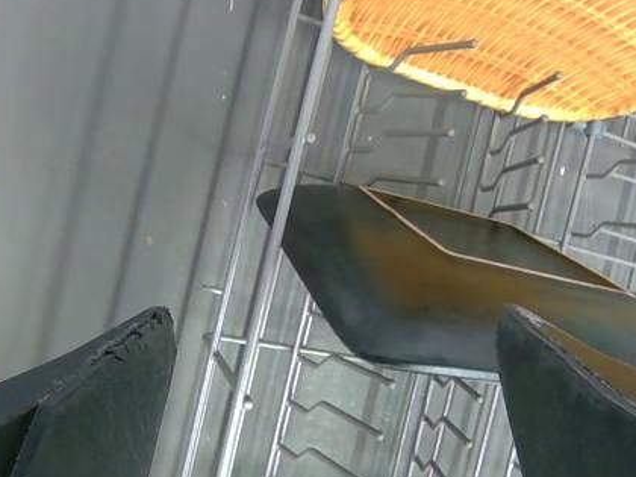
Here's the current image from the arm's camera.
Query: How much further from the camera does the spot at pixel <70, 262> appear to be than the spot at pixel <68, 470>?
(a) 27.0 centimetres
(b) 42.5 centimetres
Result: a
Query: camera to the spot at pixel <149, 380> distance pls
(a) 13.1 centimetres
(b) 6.0 centimetres
(c) 2.8 centimetres
Result: a
Query: What is the true 3D distance from the spot at pixel <149, 380> to the spot at pixel <412, 61>?
(a) 14.1 centimetres
(b) 27.8 centimetres
Result: b
Query: Depth estimate for the spot at pixel <414, 453>, please.
(a) 77.8 centimetres
(b) 43.0 centimetres
(c) 13.1 centimetres
(d) 23.7 centimetres
Result: b
Query: Is distance camera to the spot at pixel <544, 380> smaller than 5 centimetres?
(a) No
(b) Yes
Result: a
Query: Please tell me the depth of the spot at pixel <521, 311> as seen from the camera.
(a) 13.7 centimetres
(b) 22.7 centimetres
(c) 5.0 centimetres
(d) 8.2 centimetres
Result: a
